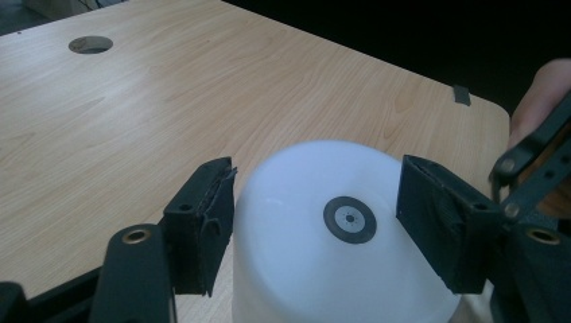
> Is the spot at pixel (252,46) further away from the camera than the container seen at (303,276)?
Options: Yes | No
Yes
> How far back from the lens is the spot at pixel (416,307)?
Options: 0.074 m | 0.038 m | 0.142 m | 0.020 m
0.074 m
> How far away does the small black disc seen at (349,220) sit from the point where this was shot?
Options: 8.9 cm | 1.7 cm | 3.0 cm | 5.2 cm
8.9 cm
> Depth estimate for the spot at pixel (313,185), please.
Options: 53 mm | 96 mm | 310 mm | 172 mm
96 mm
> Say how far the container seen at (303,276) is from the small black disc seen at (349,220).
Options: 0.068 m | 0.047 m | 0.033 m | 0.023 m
0.023 m
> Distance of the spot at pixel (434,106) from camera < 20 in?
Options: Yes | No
Yes
